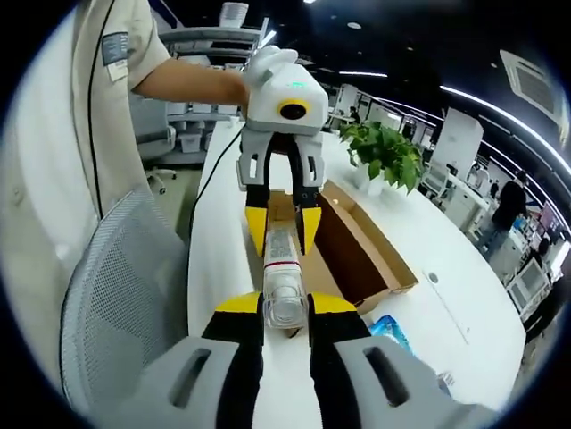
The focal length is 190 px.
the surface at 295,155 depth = 20 centimetres
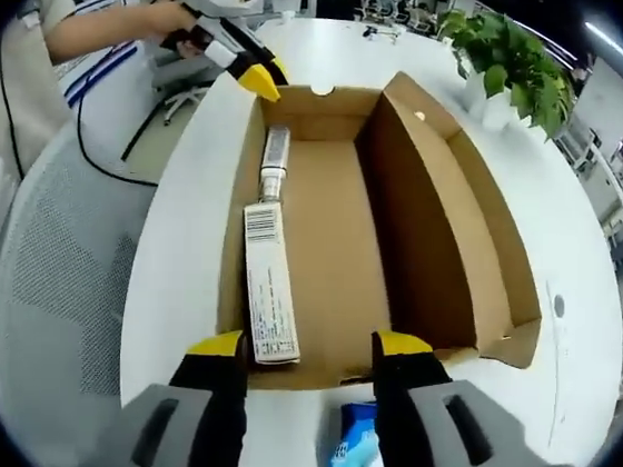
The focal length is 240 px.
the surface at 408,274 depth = 20 centimetres
